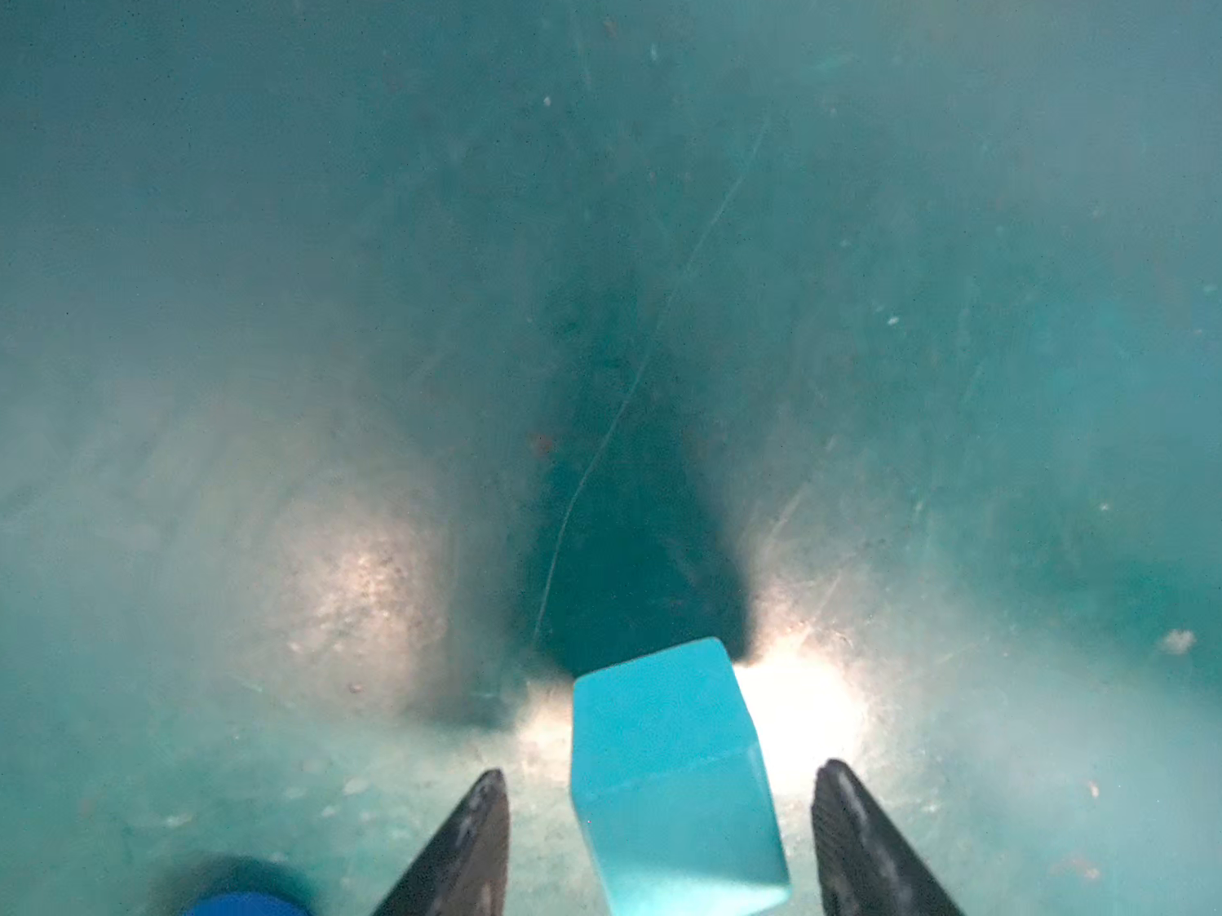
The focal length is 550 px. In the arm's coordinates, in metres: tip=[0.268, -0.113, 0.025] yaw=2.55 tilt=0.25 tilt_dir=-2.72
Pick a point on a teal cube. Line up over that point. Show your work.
Teal cube: at (675, 784)
Spot straight below the gripper: (653, 797)
Error right in the picture: about 0.002 m
Error up in the picture: about 0.012 m
Picture right, in the arm's axes = (cos(yaw), sin(yaw)) = (cos(2.55), sin(2.55)) = (-0.830, 0.558)
Picture up, in the arm's axes = (-sin(yaw), cos(yaw)) = (-0.558, -0.830)
Move = error right * picture right + error up * picture up = 0.002 * (-0.830, 0.558) + 0.012 * (-0.558, -0.830) = (-0.008, -0.009) m
Target = tip + move = (0.268, -0.113) + (-0.008, -0.009) = (0.260, -0.122) m
Length of the move = sqrt((-0.008)^2 + (-0.009)^2) = 0.012 m
Lined up already (within 0.02 m)? 0.012 < 0.02, so yes
